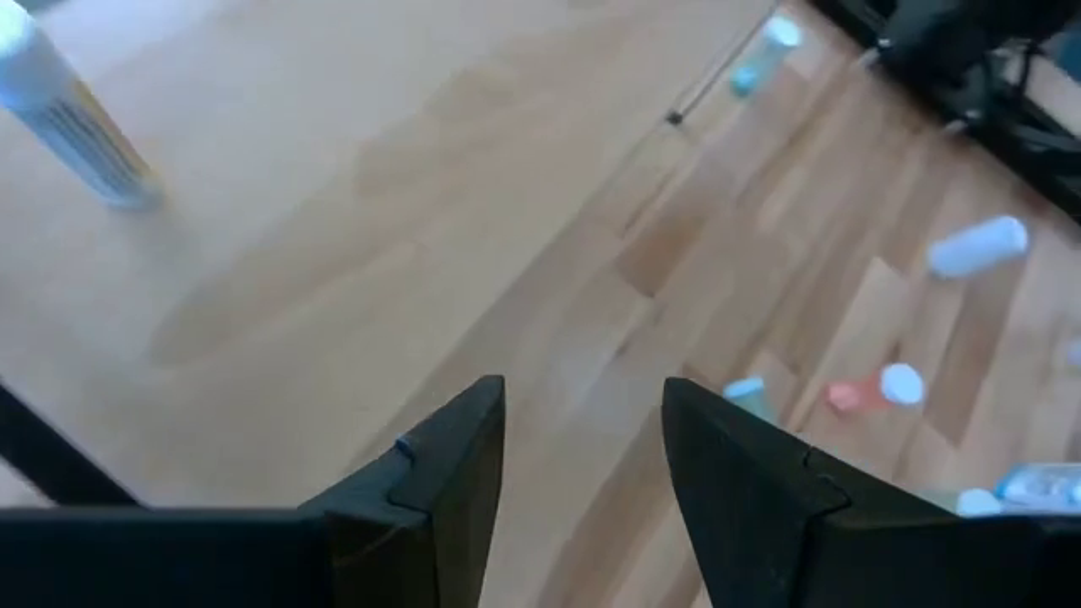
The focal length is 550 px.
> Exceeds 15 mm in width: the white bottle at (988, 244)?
yes
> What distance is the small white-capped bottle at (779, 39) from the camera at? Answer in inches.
Somewhere near 16.7 in.
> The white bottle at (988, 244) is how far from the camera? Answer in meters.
About 0.430 m.
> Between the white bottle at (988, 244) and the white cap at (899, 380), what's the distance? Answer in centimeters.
17.4 cm or so.
